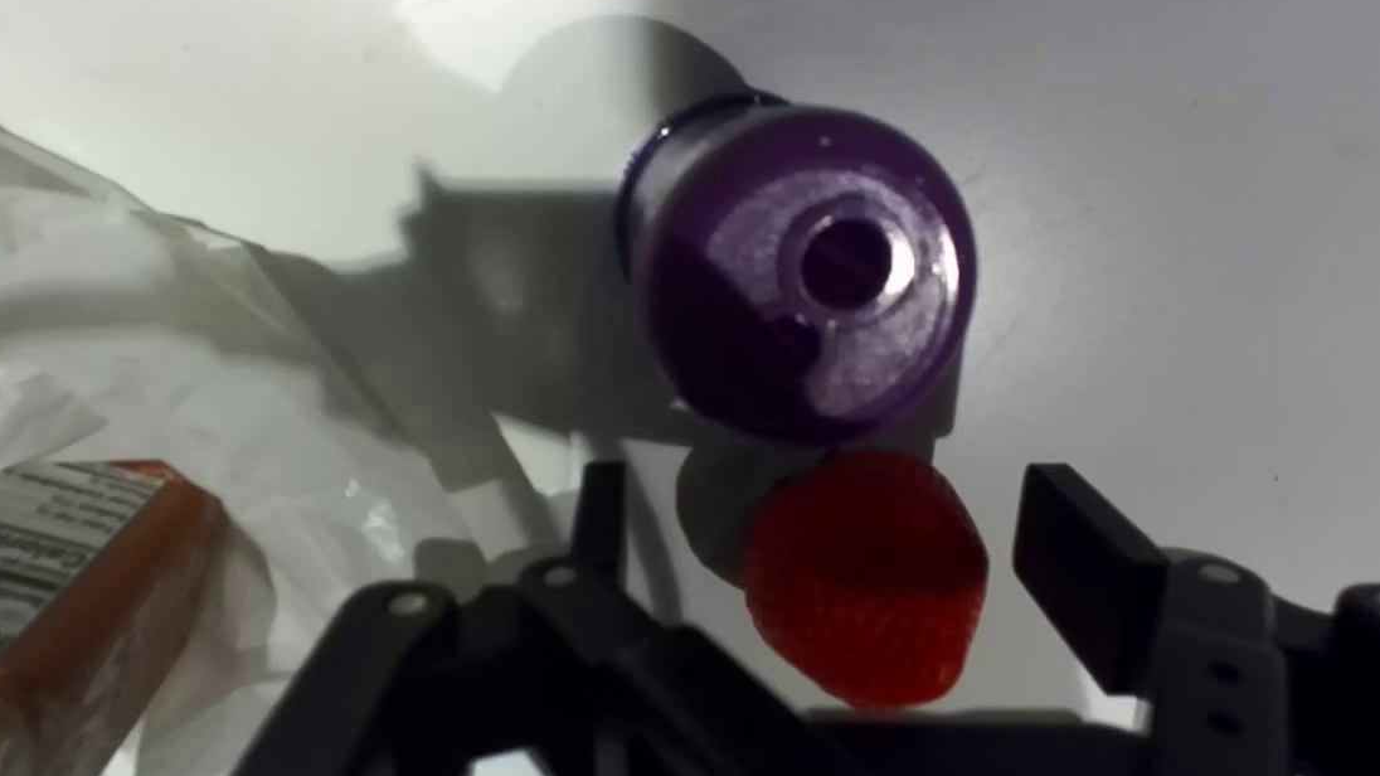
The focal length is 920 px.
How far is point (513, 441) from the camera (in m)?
0.183
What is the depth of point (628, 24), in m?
0.158
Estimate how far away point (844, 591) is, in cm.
15.6
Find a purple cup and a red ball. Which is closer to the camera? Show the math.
Purple cup: at (817, 275), depth ≈ 11.6 cm
Red ball: at (868, 588), depth ≈ 15.5 cm
Depths: 11.6 < 15.5
Closer to the camera: purple cup
